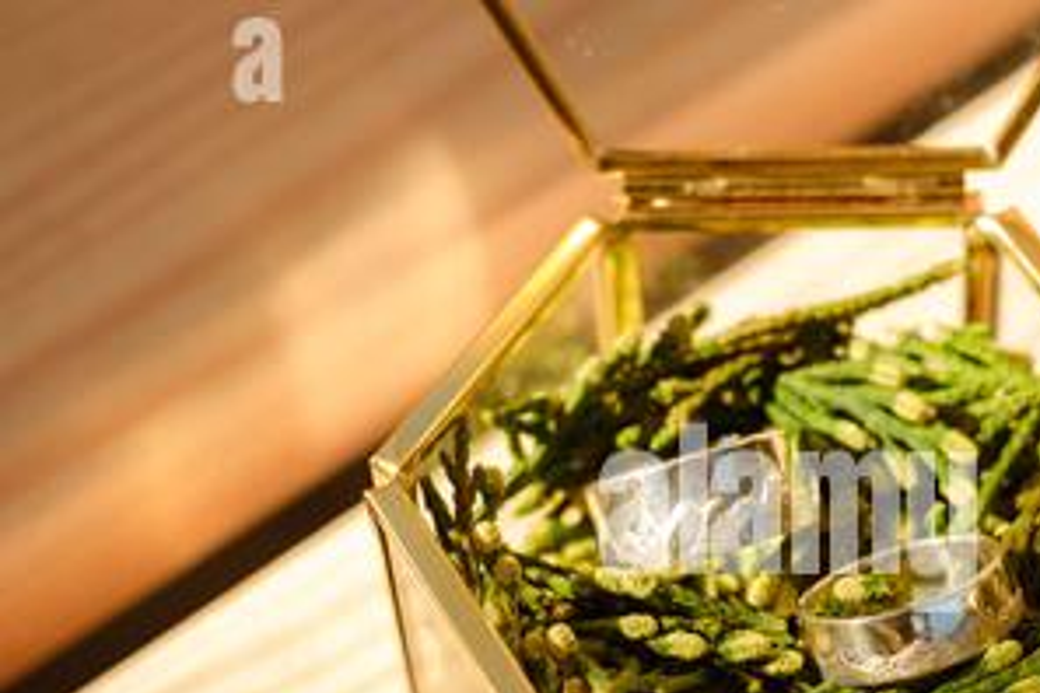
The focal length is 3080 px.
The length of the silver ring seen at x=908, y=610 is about twenty-one millimetres.
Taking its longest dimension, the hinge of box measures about thirty-eight millimetres.
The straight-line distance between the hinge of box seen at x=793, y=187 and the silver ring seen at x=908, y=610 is fifty-five millimetres.
